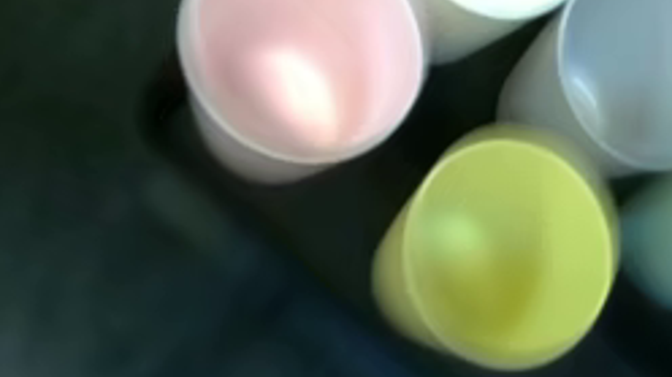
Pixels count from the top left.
For the yellow cup located at <494, 278> to get to the pink cup located at <299, 42>, it must be dragged across the image to the left.
Sliding the yellow cup located at <494, 278> over to the pink cup located at <299, 42> would move it in the image in this vertical direction: up.
